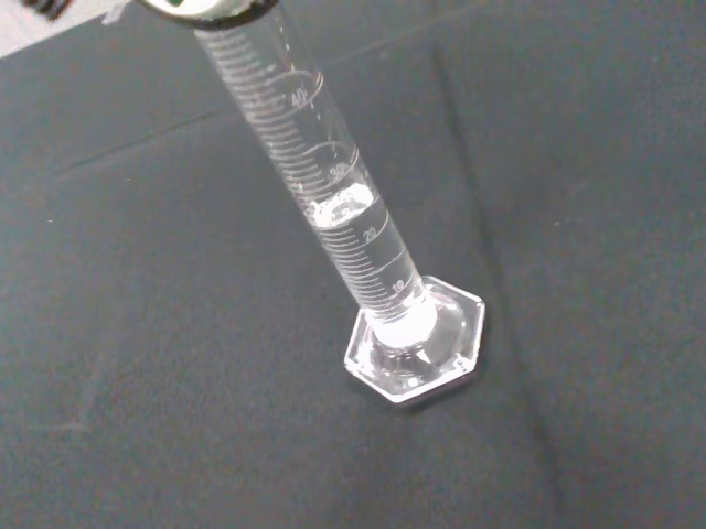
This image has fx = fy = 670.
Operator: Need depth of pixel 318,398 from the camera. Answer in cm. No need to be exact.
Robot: Its depth is about 28 cm.
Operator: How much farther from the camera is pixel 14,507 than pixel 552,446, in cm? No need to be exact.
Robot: About 8 cm.
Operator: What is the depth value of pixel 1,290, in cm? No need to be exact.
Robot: 44 cm.
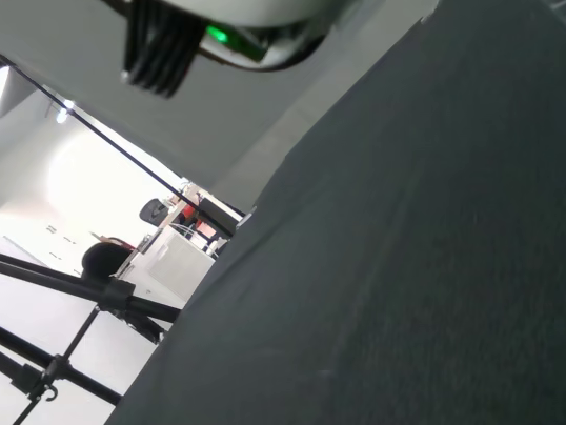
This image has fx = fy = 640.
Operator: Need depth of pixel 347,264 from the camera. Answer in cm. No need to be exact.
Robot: Its depth is about 34 cm.
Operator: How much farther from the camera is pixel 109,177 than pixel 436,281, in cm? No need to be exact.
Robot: About 581 cm.
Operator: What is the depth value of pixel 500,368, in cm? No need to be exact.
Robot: 17 cm.
